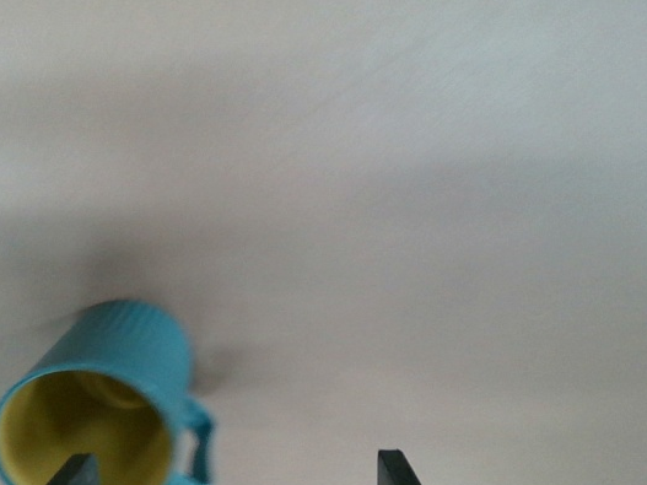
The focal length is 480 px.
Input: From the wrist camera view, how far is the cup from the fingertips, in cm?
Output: 16.5 cm
